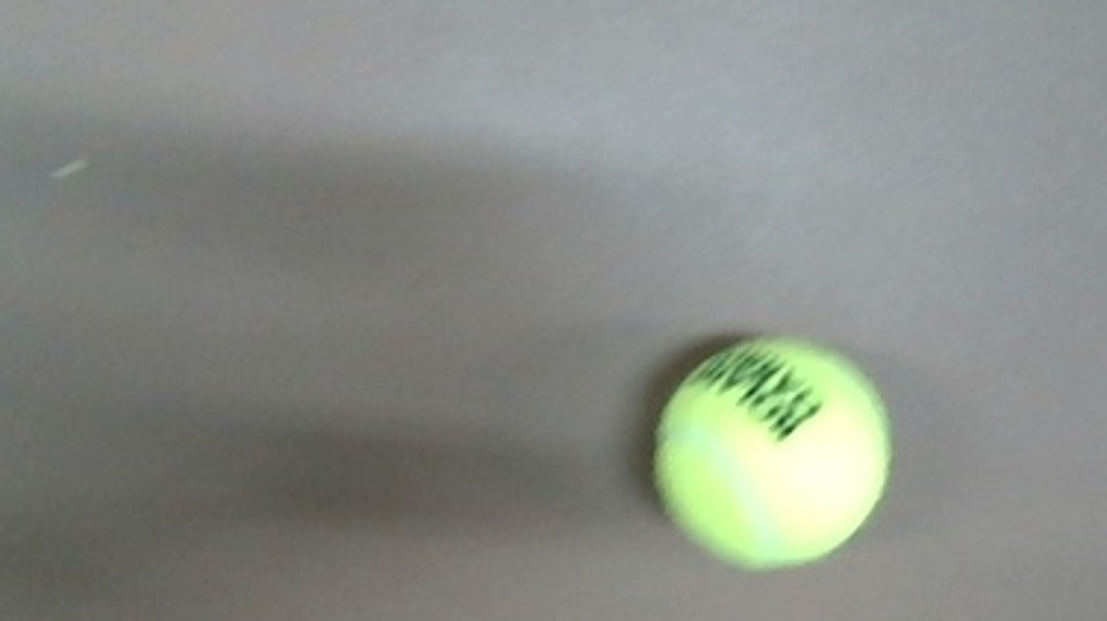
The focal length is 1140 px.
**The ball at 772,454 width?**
My estimate is 6.8 centimeters.

